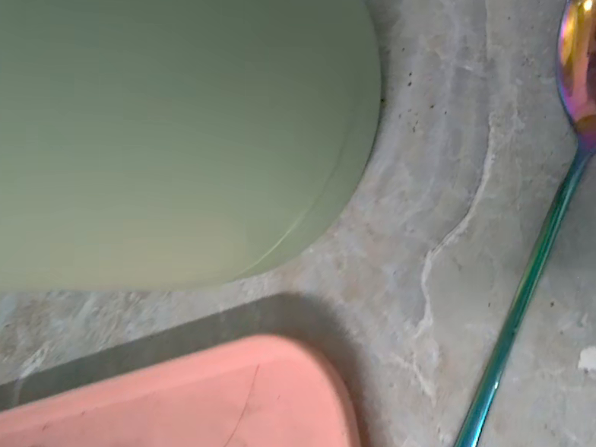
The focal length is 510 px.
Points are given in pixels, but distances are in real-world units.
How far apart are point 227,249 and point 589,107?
117 mm

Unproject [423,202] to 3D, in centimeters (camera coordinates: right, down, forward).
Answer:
(4.2, -0.7, 16.5)

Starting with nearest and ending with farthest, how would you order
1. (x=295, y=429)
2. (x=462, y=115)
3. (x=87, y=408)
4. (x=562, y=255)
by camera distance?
(x=562, y=255)
(x=462, y=115)
(x=295, y=429)
(x=87, y=408)

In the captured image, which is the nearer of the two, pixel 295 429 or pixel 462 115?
pixel 462 115

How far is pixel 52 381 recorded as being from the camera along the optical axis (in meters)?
0.278

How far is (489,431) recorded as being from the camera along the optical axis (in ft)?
0.498

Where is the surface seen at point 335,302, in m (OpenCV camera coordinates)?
(0.015, 0.026, 0.184)

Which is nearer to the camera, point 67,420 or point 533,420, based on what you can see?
point 533,420

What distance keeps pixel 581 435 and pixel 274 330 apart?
113 mm

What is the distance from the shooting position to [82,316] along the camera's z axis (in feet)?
0.875

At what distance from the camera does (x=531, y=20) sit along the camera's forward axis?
150 millimetres

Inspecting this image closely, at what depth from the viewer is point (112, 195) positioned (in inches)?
4.82

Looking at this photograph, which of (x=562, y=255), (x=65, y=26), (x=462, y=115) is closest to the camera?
(x=65, y=26)

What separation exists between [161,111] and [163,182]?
0.058 ft

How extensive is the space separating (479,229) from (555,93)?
1.79 inches

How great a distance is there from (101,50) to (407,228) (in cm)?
10.1

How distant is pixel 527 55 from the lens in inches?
5.91

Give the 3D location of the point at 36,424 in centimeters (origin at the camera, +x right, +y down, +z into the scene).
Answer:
(-12.2, 9.2, 28.6)

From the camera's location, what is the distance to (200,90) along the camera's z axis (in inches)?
4.72

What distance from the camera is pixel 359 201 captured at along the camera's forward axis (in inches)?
7.08

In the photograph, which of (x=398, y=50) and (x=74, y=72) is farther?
(x=398, y=50)

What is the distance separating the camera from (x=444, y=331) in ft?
0.526

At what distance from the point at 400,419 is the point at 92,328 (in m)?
0.156
